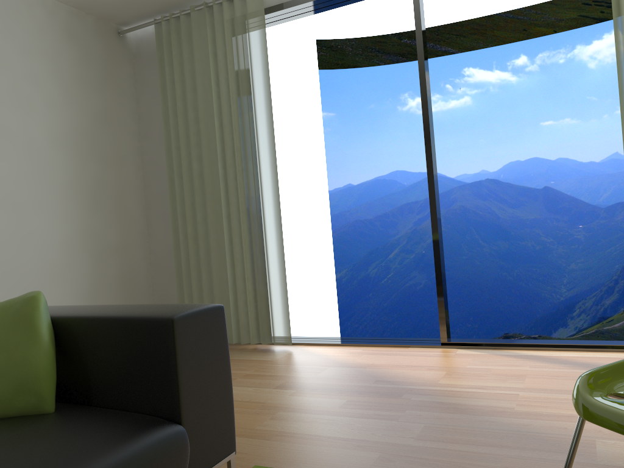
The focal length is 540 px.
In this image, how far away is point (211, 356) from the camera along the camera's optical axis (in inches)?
63.5

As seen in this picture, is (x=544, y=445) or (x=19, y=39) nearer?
(x=544, y=445)

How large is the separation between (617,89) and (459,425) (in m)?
7.96

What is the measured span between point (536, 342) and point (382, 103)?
7.04 metres

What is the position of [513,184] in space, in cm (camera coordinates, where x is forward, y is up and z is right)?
(909, 84, 339)

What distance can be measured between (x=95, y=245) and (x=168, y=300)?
763 mm

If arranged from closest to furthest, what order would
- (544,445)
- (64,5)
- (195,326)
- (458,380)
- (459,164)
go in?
(195,326) → (544,445) → (458,380) → (64,5) → (459,164)

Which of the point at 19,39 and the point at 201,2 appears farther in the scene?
the point at 201,2

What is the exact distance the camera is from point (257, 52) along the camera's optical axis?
3866 mm

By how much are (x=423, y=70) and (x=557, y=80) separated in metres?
6.31

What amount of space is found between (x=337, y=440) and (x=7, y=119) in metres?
2.94

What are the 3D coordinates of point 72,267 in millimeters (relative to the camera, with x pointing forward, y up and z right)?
(3867, -242, -1716)

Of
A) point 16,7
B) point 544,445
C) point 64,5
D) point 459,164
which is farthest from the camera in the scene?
point 459,164

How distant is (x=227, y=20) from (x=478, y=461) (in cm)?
338

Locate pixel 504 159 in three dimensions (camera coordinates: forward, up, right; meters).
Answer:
(9.13, 1.26, 3.26)

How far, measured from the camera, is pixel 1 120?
3.47 meters

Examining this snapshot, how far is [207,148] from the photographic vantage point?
409 cm

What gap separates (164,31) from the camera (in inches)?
166

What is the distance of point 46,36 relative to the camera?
12.5 feet

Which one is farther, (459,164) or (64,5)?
(459,164)

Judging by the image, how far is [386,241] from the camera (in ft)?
31.8

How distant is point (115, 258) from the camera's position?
167 inches

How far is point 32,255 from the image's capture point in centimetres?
360
